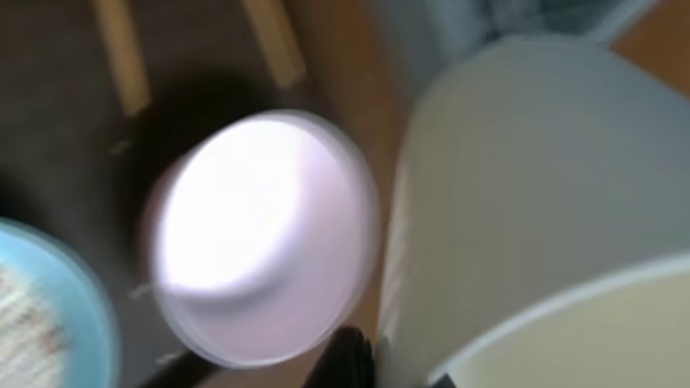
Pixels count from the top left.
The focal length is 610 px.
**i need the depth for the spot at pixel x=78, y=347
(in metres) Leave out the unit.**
0.263

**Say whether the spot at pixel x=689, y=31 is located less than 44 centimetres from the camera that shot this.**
no

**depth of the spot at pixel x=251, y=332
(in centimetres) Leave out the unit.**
32.0

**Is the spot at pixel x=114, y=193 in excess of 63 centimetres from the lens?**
no

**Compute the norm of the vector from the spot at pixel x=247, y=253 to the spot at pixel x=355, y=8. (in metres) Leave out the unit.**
0.170

